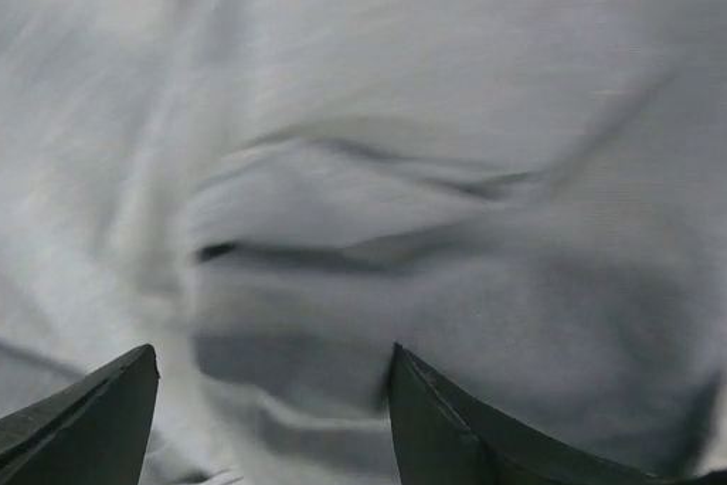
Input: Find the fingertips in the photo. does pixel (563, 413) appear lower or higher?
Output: lower
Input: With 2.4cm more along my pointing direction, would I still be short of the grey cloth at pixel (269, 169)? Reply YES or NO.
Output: YES
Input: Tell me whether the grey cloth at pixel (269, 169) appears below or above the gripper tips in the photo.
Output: above
